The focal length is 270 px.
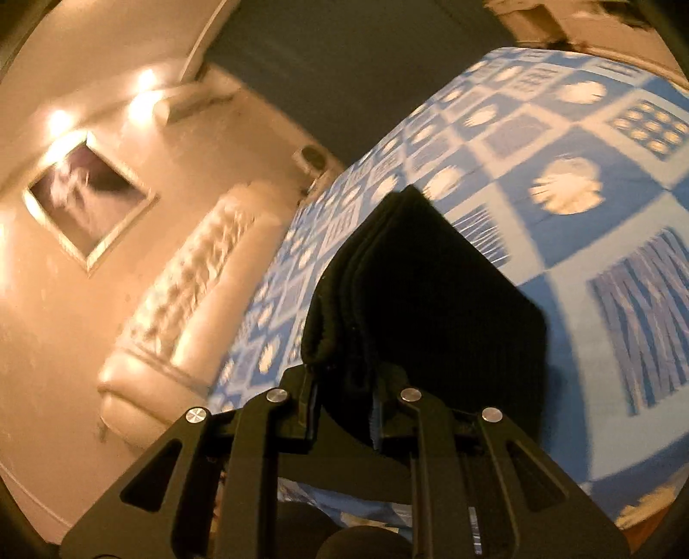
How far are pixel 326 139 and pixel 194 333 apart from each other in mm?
2591

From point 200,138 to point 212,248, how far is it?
4.851 ft

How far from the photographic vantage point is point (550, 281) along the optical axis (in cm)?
24.4

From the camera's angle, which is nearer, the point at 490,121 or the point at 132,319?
the point at 490,121

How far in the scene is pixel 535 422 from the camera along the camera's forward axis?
0.568ft

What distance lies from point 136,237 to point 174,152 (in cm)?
99.3

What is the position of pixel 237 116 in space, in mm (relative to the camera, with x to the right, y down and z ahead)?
(-1297, -1961, 2590)

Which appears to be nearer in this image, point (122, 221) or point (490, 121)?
point (490, 121)

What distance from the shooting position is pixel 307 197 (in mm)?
2198

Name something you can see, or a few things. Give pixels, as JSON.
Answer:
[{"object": "pants", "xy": [430, 293]}]

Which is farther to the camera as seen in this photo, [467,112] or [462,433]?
[467,112]

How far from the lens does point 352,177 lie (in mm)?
1425

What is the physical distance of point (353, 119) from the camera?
2582mm

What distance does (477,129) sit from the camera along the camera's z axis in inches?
23.05

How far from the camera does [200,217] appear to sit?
1.804 m

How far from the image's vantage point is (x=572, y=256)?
0.749 ft

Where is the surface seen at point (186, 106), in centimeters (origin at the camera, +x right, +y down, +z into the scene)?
(-168.8, -184.9, 202.3)

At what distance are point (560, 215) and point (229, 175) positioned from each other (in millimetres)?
2470
